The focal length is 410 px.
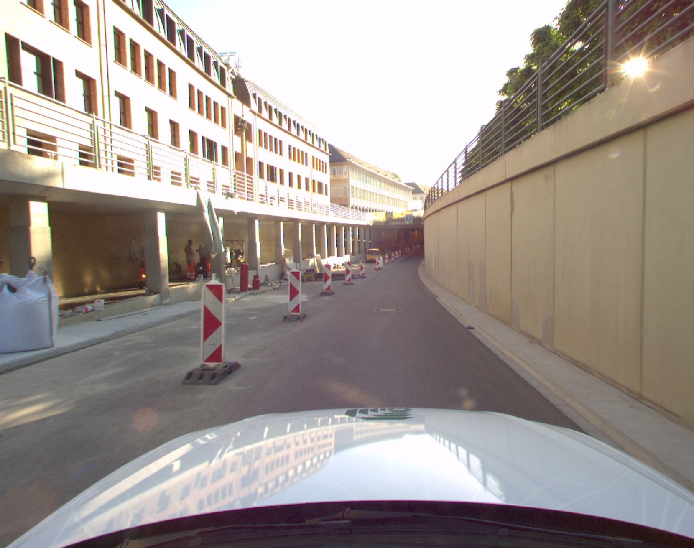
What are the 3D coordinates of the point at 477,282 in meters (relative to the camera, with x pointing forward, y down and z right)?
(10.55, 0.21, 3.49)

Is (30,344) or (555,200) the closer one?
(555,200)

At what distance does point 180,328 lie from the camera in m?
8.83

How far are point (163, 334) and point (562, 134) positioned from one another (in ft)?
25.2

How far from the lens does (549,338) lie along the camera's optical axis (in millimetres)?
5896

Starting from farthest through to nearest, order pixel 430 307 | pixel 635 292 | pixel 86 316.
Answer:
pixel 430 307
pixel 86 316
pixel 635 292

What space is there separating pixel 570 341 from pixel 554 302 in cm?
66

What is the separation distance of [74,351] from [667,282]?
8.01 m

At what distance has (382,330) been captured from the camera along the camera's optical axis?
8297 mm

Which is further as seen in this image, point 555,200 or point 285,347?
point 285,347

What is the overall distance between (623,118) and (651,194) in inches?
31.7

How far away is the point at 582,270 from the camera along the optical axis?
190 inches

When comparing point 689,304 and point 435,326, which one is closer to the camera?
point 689,304

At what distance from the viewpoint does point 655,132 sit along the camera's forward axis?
3.40 m

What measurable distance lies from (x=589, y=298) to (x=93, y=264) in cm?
1598

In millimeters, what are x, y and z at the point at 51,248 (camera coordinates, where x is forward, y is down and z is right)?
(8280, -505, -5696)

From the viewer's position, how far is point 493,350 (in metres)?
6.41

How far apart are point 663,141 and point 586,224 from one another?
4.92ft

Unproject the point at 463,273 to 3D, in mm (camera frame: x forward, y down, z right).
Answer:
(12593, -32, 3715)

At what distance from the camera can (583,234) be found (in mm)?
4772

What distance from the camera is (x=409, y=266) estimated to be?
43.3 metres

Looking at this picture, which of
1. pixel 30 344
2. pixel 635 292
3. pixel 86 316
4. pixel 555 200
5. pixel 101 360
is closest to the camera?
pixel 635 292

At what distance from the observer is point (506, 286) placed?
7938mm
